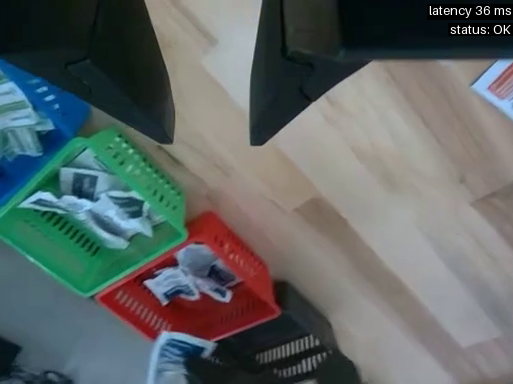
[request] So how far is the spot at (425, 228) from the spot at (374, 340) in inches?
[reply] about 6.8 inches
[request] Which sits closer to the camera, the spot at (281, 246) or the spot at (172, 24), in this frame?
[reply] the spot at (172, 24)
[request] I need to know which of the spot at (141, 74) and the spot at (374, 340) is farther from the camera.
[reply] the spot at (374, 340)
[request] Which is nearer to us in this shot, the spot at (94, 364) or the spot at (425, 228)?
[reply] the spot at (425, 228)
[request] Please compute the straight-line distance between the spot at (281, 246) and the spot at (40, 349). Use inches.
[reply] about 105.7 inches
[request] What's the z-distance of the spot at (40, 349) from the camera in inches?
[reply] about 91.3 inches
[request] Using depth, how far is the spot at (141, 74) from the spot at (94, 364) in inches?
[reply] about 110.0 inches
